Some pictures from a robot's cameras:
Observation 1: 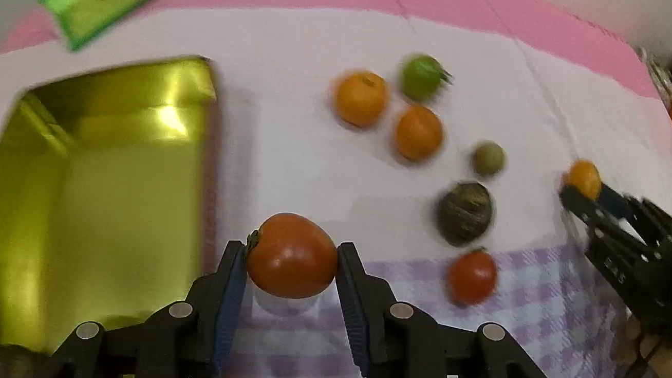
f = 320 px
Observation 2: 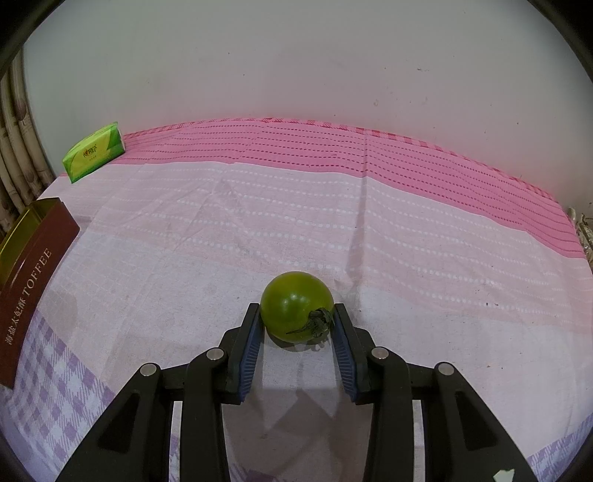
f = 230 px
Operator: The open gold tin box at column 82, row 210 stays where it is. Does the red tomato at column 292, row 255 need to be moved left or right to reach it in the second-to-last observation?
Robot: left
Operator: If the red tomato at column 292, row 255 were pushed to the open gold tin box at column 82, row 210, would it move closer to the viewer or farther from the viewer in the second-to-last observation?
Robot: farther
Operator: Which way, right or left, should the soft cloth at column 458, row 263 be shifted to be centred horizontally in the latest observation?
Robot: left
